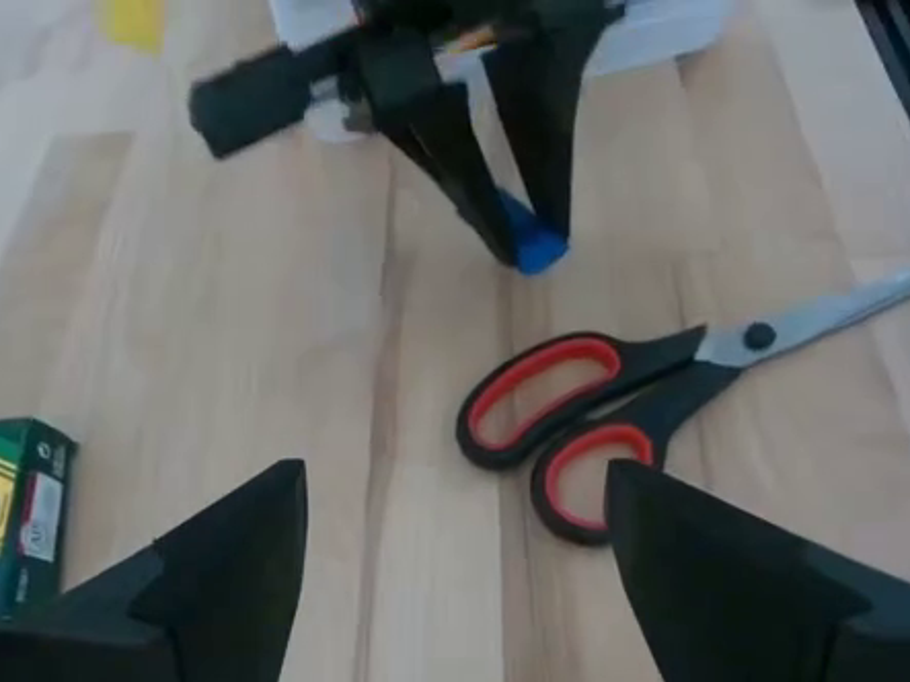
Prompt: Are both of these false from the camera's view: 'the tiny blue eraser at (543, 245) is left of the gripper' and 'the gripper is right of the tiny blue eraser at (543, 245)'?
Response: Yes.

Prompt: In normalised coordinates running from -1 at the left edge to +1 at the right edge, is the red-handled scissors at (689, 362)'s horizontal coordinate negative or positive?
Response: Positive.

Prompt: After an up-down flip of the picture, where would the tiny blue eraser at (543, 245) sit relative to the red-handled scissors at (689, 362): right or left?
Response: Left.

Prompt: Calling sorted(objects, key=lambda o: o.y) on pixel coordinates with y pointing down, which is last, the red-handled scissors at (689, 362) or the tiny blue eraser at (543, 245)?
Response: The red-handled scissors.

